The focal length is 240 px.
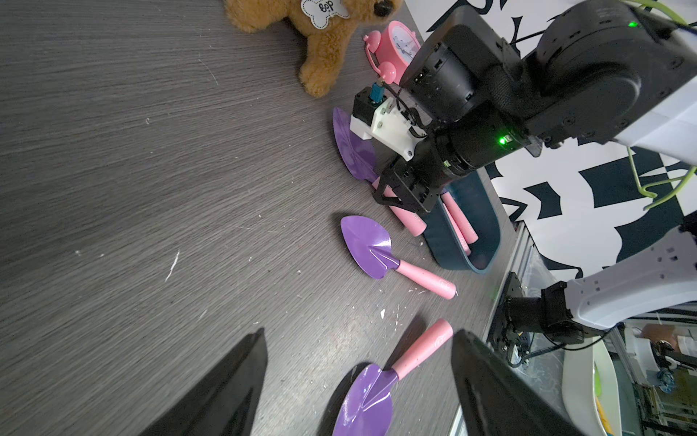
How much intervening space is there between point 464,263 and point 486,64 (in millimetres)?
269

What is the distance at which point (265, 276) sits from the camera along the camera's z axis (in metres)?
0.25

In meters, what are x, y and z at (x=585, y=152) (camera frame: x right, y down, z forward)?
(0.551, -0.128, 0.580)

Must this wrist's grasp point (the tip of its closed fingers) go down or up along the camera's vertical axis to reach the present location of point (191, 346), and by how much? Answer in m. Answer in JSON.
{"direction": "down", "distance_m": 0.053}

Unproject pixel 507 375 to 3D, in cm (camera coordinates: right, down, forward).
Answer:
(4.1, 4.1, 6.4)

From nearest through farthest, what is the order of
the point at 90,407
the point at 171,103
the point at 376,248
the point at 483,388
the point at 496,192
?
the point at 483,388, the point at 90,407, the point at 171,103, the point at 376,248, the point at 496,192

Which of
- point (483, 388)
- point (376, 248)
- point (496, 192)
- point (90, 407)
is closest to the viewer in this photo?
point (483, 388)

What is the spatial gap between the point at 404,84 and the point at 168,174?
22.1 cm

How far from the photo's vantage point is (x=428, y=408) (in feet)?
1.09

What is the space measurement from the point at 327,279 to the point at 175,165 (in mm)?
187

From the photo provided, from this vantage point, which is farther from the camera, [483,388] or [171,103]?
[171,103]

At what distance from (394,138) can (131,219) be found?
255mm

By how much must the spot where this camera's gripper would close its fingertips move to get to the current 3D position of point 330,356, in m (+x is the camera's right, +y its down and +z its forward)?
(-0.026, 0.100, 0.172)

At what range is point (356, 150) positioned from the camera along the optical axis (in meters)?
0.36

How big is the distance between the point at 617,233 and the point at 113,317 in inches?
36.21

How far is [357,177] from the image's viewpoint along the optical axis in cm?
35.5

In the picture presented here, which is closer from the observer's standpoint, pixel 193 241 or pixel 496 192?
pixel 193 241

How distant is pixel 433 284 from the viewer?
14.09 inches

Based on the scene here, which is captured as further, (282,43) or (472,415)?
(282,43)

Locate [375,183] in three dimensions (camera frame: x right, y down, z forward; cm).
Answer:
(3.1, -3.7, 36.7)

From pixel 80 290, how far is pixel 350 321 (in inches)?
9.29

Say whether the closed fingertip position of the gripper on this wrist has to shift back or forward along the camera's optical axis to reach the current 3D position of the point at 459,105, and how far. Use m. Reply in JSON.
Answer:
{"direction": "forward", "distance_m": 0.102}

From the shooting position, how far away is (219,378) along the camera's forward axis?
2.93 inches

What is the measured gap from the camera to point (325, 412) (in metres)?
0.25

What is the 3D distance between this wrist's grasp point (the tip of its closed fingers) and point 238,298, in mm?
173

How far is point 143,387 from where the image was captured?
0.18 meters

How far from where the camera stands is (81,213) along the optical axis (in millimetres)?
180
